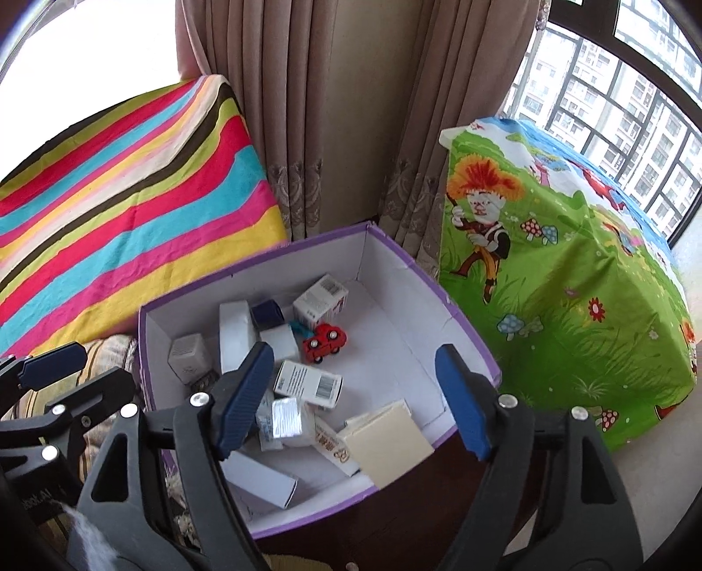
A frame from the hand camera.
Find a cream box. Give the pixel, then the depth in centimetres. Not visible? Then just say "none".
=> (388, 435), 16.8 centimetres
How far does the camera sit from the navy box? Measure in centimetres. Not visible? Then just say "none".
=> 30.9 centimetres.
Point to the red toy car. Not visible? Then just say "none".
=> (324, 342)
